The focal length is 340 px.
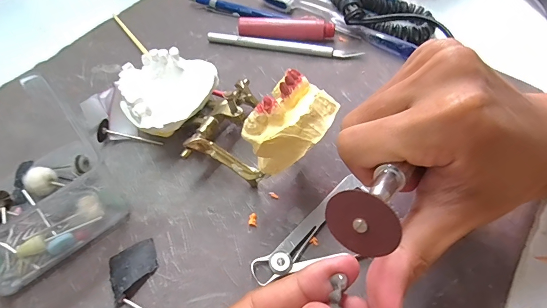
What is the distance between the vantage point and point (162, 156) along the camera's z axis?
0.827 ft

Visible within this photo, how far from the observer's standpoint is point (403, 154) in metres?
0.137

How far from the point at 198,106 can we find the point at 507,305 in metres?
0.223

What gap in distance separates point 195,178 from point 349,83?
150mm

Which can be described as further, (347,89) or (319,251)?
(347,89)

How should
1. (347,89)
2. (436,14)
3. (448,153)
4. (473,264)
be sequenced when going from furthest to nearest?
(436,14) → (347,89) → (473,264) → (448,153)

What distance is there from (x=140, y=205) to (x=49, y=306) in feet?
0.242

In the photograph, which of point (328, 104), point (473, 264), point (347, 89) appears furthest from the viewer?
point (347, 89)

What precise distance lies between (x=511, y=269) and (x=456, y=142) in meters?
0.125

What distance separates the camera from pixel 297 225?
0.219 m

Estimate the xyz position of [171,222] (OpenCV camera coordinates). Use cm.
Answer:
(-6.6, 4.4, 22.3)

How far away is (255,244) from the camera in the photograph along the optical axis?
213mm

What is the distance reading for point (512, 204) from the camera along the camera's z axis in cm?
15.9

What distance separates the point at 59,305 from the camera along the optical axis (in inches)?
7.71

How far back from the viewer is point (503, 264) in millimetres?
203

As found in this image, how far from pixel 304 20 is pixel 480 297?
247 mm

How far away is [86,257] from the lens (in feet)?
0.695

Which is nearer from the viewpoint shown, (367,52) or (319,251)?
(319,251)

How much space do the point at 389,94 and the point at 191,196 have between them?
0.144m

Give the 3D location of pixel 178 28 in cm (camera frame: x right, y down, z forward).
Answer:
(-9.3, -12.2, 33.7)

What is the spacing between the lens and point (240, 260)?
0.682 feet

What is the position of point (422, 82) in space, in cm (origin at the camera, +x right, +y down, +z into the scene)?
(6.2, -3.0, 14.4)

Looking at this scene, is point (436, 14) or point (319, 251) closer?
point (319, 251)
